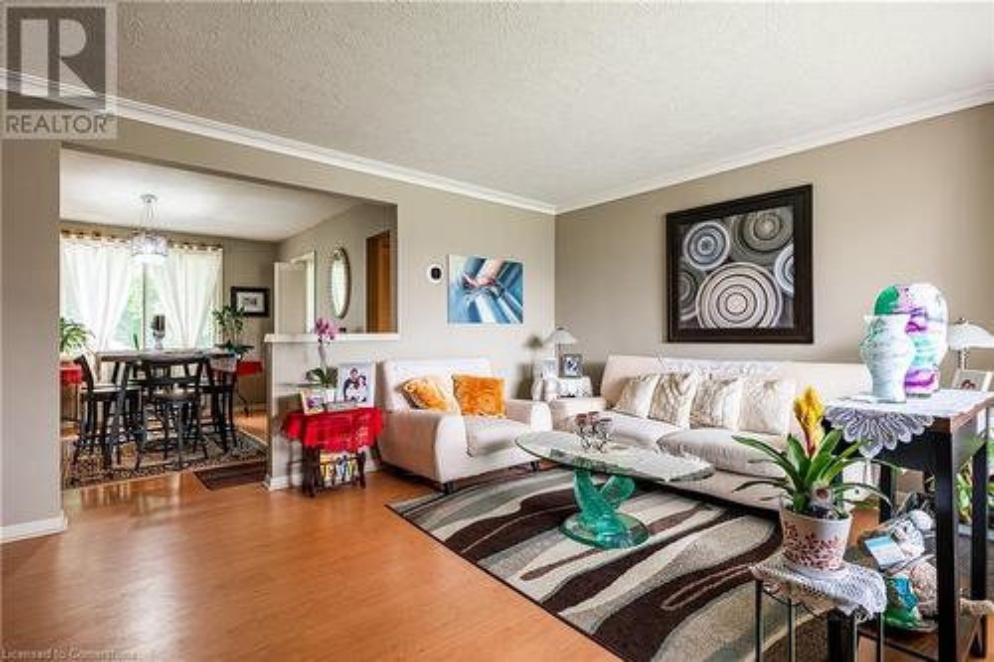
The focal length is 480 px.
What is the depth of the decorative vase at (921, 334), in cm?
153.1
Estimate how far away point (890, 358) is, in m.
1.45
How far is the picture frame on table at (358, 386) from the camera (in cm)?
379.5
